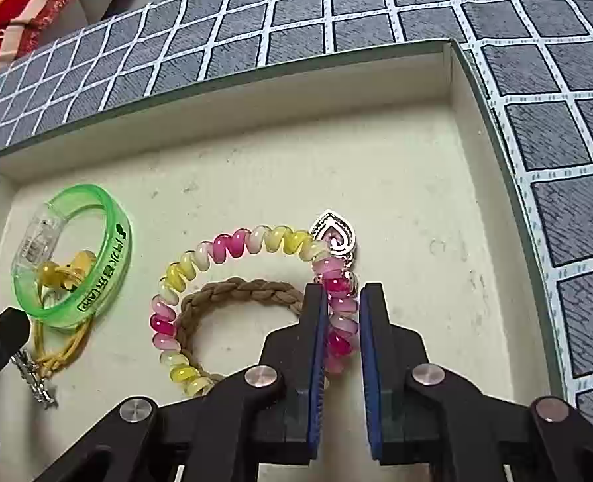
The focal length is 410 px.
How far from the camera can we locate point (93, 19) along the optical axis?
1.17 meters

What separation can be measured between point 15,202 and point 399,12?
0.28 metres

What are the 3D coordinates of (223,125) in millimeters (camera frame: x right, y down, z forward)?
(-36, -54, 188)

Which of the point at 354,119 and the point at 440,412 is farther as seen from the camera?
the point at 354,119

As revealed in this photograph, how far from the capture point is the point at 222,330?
0.498 ft

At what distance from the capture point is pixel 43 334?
17.6 cm

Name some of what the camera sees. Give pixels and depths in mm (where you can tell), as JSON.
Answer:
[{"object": "green bangle", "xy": [112, 233]}, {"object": "shallow cream tray", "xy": [457, 87], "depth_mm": 150}, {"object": "brown braided bracelet", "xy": [245, 289]}, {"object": "silver heart pendant", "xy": [334, 236], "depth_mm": 148}]

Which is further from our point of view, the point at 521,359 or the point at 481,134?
the point at 481,134

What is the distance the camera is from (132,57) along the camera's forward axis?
0.26 meters

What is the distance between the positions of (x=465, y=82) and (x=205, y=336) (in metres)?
0.14

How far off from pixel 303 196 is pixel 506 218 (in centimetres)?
8.2

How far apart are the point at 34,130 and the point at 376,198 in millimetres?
272

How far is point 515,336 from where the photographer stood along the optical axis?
0.388 ft

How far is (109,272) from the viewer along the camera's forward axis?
0.17m

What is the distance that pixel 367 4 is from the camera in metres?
0.22

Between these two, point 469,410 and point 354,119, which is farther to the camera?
point 354,119

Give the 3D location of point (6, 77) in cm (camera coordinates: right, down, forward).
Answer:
(-32.3, -16.3, 33.6)

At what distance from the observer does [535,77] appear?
164 millimetres
